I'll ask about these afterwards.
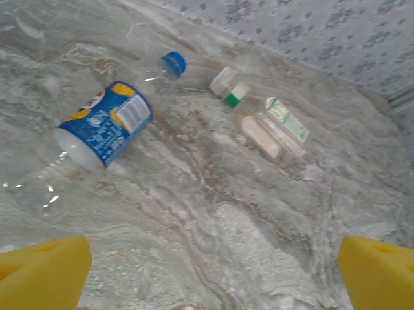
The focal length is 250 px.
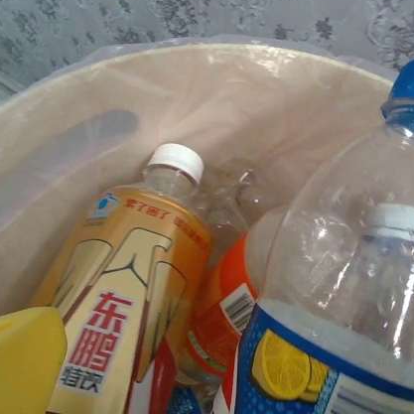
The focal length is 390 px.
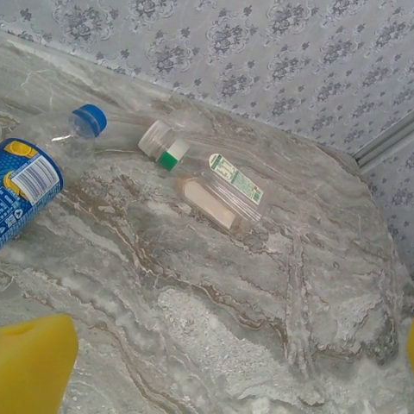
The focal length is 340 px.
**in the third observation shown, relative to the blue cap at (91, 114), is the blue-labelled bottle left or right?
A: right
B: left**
B

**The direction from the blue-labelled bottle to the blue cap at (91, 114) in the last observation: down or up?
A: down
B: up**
B

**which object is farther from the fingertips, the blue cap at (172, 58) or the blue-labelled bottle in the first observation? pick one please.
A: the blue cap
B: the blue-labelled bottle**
A

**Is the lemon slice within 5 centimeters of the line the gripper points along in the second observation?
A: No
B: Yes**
B

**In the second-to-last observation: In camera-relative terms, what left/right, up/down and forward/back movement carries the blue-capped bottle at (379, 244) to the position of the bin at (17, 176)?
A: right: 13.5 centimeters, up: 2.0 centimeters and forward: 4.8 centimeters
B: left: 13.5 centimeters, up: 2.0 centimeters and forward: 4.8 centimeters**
B

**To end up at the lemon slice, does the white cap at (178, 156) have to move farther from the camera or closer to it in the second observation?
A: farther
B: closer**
B

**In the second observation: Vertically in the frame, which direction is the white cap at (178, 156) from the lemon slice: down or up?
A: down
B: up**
B

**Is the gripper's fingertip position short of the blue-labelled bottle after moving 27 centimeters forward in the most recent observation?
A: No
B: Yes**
A

